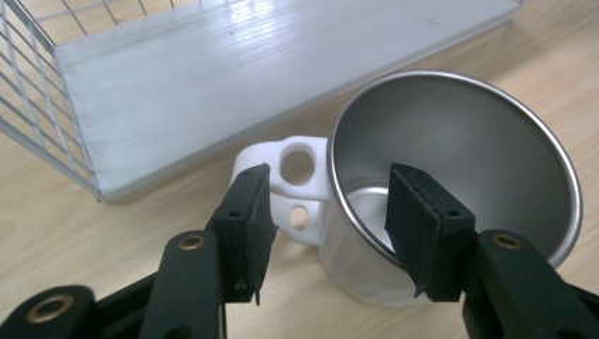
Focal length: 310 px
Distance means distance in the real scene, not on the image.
**Question:** How far would I have to move to get from the spot at pixel 486,277 to the spot at pixel 322,257 in a straight line?
**Answer:** 0.123 m

**Question:** Not the pixel distance, the real one: how far is the spot at pixel 570,277 from the spot at pixel 136,84?
**Answer:** 0.323 m

**Question:** I need to know which of the spot at pixel 502,23 and the spot at pixel 322,257 is farther from the camera.
**Answer:** The spot at pixel 502,23

**Question:** depth check: the spot at pixel 526,256 vs the spot at pixel 136,84, which is farther
**Answer:** The spot at pixel 136,84

**Question:** Give me the range from the camera to the spot at pixel 486,277.
**Answer:** 0.061 m

**Question:** Say the depth of the spot at pixel 570,277.
**Answer:** 0.188 m

